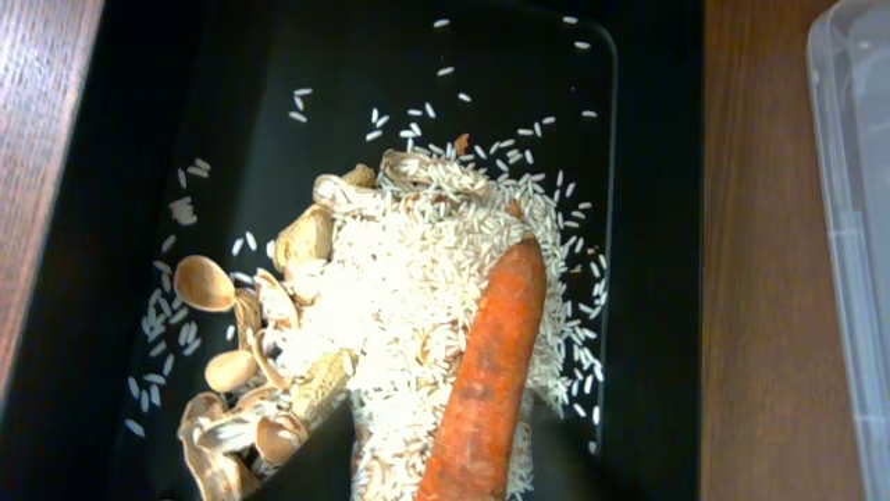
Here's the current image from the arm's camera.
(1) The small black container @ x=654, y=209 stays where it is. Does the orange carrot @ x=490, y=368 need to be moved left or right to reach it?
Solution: Right.
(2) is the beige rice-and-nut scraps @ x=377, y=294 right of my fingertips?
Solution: Nope.
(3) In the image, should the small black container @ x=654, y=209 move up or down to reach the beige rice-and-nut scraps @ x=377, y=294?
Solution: Down.
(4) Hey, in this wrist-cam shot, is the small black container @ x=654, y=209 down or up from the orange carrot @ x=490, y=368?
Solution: Up.
